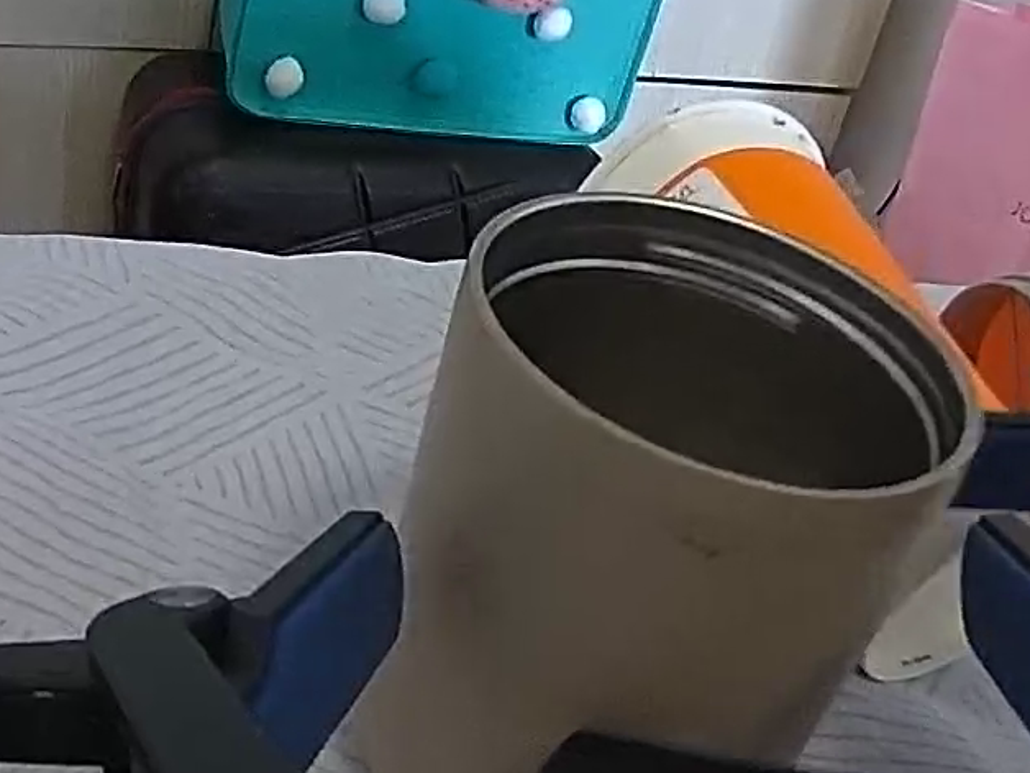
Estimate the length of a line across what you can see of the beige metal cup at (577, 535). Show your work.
Physical size ≈ 6.6 cm
Opposite edges: (408, 492), (885, 614)
Size in pixels = √((885 − 408)² + (614 − 492)²) = 492 px
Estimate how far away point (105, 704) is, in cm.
8.3
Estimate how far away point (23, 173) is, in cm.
84.7
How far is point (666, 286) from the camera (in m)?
0.19
